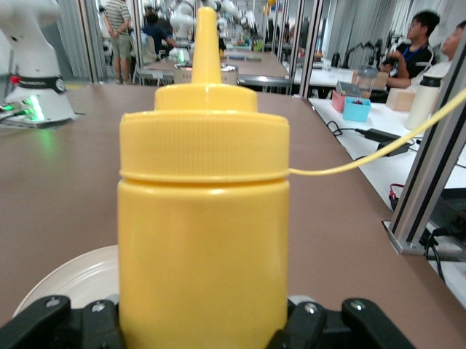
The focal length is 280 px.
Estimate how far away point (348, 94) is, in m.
1.302
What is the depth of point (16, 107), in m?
0.889
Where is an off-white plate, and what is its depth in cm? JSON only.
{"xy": [72, 281], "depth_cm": 36.9}
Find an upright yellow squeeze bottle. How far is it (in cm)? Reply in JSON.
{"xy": [204, 217], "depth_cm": 7.8}
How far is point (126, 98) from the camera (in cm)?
129.2
